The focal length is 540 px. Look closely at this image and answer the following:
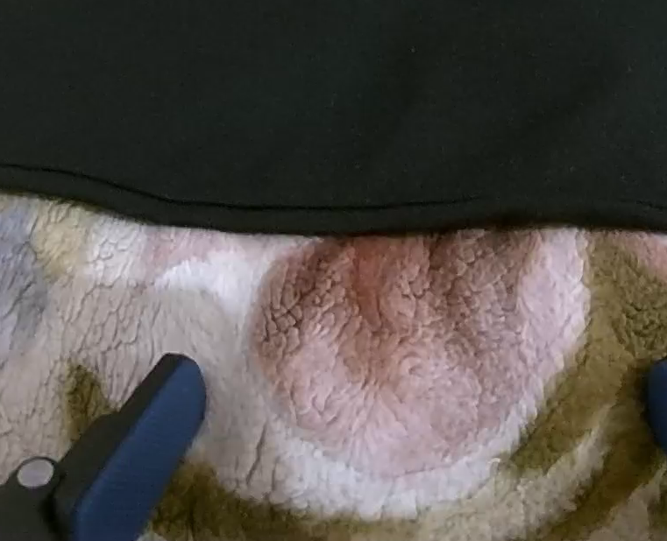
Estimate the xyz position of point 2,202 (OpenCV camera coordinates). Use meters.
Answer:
(-0.099, -0.016, 0.138)

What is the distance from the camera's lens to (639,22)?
156 millimetres

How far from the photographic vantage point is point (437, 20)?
0.520 ft

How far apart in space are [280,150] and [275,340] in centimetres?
5.2

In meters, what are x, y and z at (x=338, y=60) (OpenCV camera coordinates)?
(0.000, -0.062, 0.153)

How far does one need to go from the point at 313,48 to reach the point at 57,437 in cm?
13.0

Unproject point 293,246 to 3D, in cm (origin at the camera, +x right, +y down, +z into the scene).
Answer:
(-1.0, -0.6, 13.2)

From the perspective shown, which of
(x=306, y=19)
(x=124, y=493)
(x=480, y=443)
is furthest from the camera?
(x=306, y=19)

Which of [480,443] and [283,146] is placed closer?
[480,443]

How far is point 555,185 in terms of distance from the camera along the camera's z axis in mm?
123

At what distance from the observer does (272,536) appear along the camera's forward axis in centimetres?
9.5

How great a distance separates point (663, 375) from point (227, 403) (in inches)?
3.56

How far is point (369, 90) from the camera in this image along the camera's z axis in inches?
5.78

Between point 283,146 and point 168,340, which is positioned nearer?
point 168,340

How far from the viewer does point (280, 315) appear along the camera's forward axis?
0.401 feet

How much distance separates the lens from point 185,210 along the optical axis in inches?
5.42

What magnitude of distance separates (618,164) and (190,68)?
129 millimetres

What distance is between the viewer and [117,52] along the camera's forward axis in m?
0.16

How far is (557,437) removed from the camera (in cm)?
10.0

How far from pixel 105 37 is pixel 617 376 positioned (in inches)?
7.42

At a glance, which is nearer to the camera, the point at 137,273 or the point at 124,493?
the point at 124,493

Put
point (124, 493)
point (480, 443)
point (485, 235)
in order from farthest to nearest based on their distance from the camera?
1. point (485, 235)
2. point (480, 443)
3. point (124, 493)
